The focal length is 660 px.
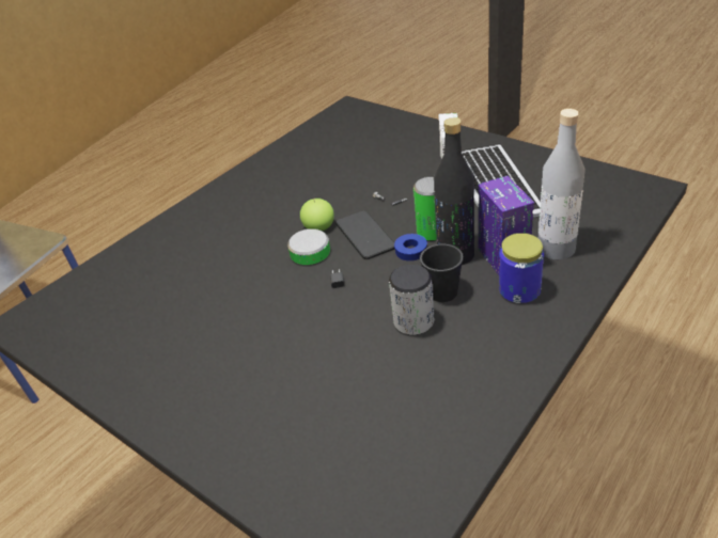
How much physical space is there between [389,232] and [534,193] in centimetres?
34.9

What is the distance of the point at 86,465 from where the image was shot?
222.2cm

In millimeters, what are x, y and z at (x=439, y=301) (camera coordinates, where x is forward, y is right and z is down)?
(1236, 153, 62)

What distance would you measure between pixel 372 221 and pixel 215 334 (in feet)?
1.393

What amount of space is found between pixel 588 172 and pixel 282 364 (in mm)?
854

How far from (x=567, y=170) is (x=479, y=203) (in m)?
0.182

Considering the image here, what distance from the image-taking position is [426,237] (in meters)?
1.376

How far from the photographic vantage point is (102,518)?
2.064 m

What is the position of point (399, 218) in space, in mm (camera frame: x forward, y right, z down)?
(1460, 90, -113)

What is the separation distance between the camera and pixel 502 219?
3.867 ft

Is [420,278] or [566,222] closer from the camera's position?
[420,278]

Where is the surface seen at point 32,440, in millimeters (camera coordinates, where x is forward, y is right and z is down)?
(2333, -1111, 586)

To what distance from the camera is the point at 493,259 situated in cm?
128.0

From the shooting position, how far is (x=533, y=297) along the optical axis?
1.198 metres

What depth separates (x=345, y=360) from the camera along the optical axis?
1154 mm

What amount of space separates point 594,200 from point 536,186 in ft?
0.445

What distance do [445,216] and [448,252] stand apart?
70 mm

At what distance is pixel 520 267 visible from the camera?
45.17 inches

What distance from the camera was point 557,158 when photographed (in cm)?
116.9
